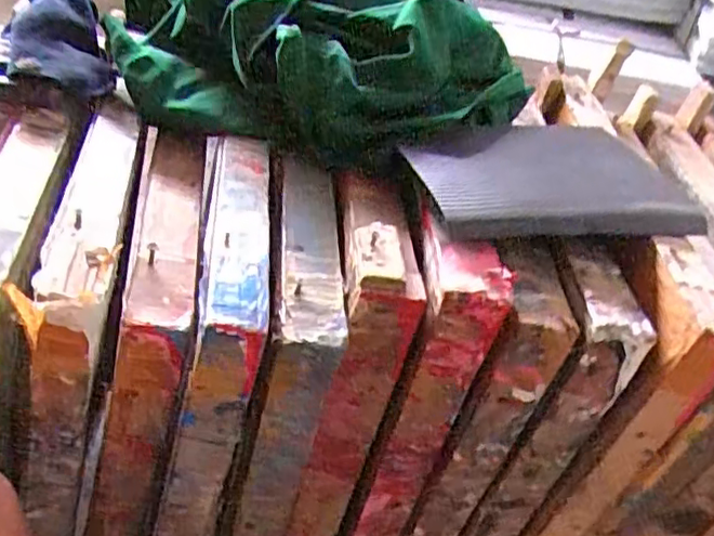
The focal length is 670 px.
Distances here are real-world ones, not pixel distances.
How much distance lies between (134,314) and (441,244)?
181mm

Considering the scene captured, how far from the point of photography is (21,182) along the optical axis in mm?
414

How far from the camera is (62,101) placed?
1.583ft

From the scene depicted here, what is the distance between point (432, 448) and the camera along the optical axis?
434 mm

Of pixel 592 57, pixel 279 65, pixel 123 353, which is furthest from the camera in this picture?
pixel 592 57

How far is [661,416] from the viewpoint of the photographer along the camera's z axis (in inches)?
15.39

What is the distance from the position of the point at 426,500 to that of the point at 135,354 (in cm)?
22.9

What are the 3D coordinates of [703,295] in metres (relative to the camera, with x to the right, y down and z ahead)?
(0.194, 0.015, 0.375)

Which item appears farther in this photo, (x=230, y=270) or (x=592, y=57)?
(x=592, y=57)

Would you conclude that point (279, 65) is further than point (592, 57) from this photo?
No

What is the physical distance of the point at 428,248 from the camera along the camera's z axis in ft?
1.33

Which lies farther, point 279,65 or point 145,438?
point 279,65

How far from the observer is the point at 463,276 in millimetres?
374

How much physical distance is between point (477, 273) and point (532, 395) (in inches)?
3.38

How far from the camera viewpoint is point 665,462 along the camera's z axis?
16.31 inches

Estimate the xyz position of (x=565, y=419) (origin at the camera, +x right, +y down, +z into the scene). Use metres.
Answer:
(0.127, 0.093, 0.406)

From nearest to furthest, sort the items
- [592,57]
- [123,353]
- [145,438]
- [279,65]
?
[123,353]
[145,438]
[279,65]
[592,57]

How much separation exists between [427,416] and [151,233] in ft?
0.69

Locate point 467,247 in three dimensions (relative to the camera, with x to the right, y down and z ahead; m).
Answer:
(0.065, -0.012, 0.397)

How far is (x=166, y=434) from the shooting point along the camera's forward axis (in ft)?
1.29

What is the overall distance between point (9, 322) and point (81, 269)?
0.04 m

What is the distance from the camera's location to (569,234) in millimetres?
416

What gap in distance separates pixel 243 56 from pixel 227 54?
0.02m
